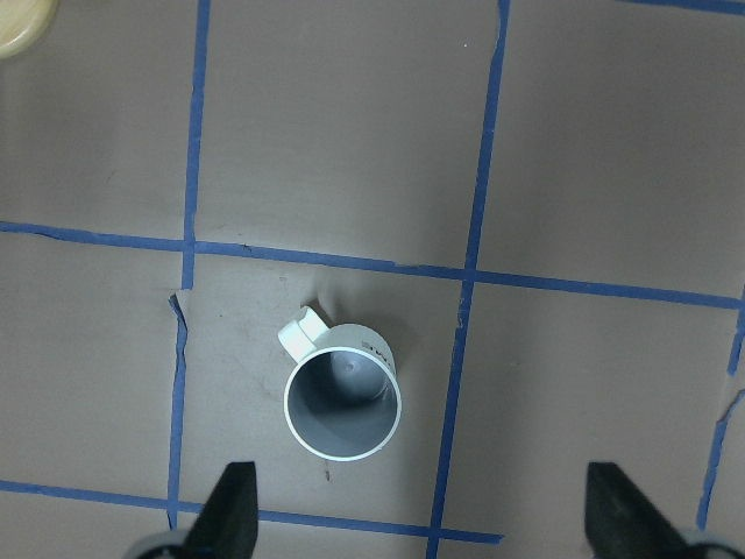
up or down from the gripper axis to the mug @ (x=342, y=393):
Down
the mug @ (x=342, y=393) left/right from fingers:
Left by 0.04 meters
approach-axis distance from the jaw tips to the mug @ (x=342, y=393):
0.31 meters
